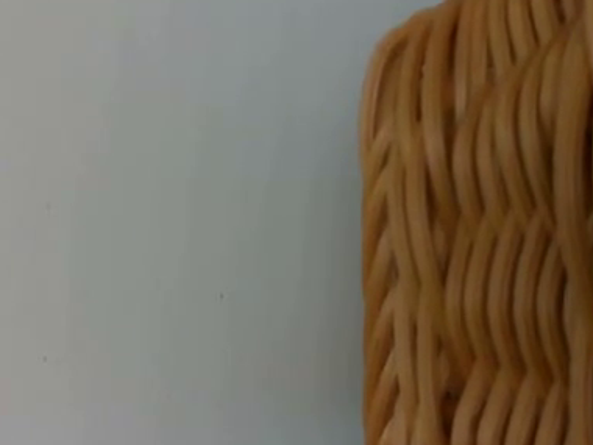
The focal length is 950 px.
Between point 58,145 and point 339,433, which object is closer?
point 58,145

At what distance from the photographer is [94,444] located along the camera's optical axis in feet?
0.78

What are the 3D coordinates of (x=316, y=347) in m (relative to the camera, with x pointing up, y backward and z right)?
(-0.038, -0.287, 0.006)

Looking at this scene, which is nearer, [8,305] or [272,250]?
[8,305]

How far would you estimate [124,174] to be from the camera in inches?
9.42

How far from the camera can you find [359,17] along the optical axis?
0.29 m

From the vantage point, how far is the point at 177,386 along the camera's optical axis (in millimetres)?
254

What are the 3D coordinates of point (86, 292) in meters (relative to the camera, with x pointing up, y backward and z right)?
(-0.017, -0.234, -0.052)

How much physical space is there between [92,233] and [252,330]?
0.193 ft

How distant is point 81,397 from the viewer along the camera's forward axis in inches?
9.27

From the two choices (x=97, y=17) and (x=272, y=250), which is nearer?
(x=97, y=17)

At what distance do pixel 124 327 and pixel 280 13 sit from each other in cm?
9.6

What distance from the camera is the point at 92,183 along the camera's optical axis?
0.23m

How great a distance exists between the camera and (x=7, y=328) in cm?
22.1

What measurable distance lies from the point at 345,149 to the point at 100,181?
0.08 meters

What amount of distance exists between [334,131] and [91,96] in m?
0.08

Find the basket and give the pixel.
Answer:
(556,295)

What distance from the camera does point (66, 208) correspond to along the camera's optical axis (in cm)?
22.9
